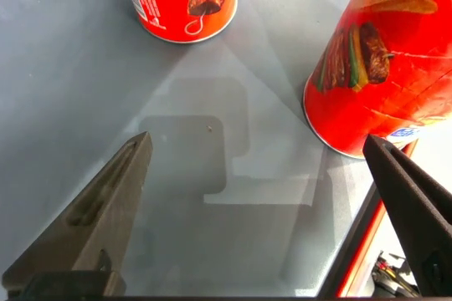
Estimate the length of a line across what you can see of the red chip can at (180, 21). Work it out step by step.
True size ≈ 5.8 cm
Edges: (141, 21), (229, 21)
Size in pixels = 229 − 141 = 88 px
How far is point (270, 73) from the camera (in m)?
0.173
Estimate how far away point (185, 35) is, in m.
0.178
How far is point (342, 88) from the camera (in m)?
0.124
